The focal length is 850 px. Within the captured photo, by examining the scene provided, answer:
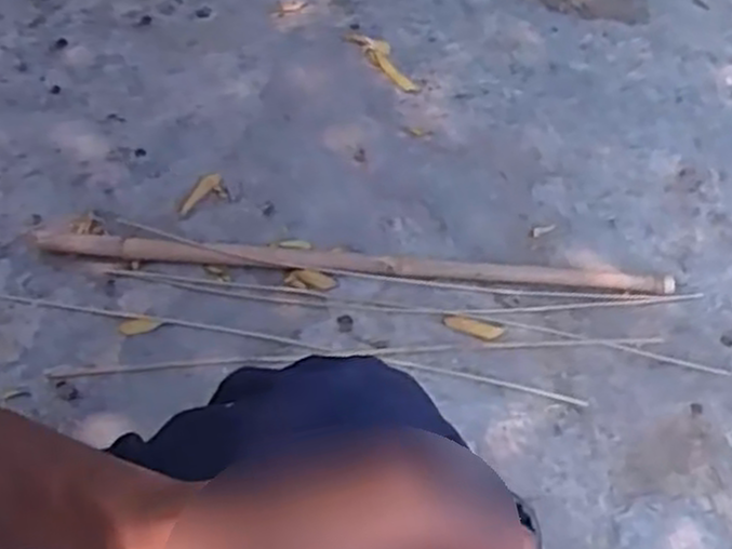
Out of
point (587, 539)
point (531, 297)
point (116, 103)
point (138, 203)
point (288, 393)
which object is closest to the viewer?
point (288, 393)

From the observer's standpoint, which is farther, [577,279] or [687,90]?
[687,90]

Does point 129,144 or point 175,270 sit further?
point 129,144

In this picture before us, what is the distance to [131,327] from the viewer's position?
121.8 cm

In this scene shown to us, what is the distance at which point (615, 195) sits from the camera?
134.7 cm

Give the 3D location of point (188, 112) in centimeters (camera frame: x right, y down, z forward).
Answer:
(-30.2, -27.6, 145.7)

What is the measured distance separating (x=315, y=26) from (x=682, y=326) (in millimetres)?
862

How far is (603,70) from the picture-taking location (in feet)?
4.969

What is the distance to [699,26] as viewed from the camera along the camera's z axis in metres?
1.580

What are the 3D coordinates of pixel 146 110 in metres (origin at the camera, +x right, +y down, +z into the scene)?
(-0.377, -0.281, 1.470)

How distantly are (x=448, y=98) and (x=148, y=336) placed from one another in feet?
2.163

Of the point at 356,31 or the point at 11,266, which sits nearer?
the point at 11,266

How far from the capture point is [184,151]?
1.393 meters

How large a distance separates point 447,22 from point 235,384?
1.211 meters

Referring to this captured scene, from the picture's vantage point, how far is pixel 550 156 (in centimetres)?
139.8

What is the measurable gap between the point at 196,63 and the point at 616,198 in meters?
0.780

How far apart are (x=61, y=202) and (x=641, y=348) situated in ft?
3.019

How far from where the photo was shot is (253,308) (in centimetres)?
122.3

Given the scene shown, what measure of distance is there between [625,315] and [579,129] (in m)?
0.375

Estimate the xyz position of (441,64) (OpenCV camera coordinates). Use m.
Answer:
(0.136, -0.378, 1.519)

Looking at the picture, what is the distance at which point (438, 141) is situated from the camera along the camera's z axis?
1411mm

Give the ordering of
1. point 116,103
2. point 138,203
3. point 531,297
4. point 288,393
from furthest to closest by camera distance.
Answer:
1. point 116,103
2. point 138,203
3. point 531,297
4. point 288,393

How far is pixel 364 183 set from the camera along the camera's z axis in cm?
136.3
